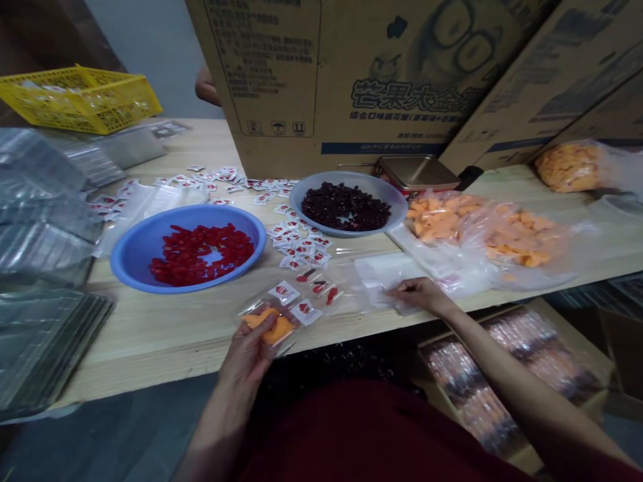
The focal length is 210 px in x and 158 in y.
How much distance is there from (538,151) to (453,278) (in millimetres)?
964

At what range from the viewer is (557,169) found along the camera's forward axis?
78.3 cm

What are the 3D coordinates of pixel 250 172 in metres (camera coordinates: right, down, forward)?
(-0.218, -0.282, 0.664)

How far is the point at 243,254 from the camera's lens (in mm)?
504

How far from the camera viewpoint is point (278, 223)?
582 millimetres

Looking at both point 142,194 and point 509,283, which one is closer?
point 509,283

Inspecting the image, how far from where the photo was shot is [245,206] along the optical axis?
0.622m

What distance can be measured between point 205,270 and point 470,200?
776 millimetres

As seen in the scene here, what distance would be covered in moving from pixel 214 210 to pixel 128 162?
0.459 metres

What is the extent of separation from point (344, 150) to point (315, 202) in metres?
0.245

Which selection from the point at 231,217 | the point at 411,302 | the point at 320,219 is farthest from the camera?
the point at 320,219

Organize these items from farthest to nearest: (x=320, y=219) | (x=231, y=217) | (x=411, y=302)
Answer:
(x=320, y=219) > (x=231, y=217) > (x=411, y=302)

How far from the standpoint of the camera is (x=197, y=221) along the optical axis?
0.512 metres

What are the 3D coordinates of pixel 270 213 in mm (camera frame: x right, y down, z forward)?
(-144, -105, 613)

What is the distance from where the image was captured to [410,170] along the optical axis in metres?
0.738

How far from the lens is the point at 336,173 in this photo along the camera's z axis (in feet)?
2.100

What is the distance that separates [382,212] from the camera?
1.964ft

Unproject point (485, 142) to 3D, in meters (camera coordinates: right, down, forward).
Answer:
(0.537, -0.429, 0.653)

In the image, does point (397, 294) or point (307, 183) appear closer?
point (397, 294)

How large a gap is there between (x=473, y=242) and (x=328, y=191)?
41.1cm

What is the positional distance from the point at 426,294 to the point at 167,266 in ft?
1.721

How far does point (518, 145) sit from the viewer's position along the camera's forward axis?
73.9 cm
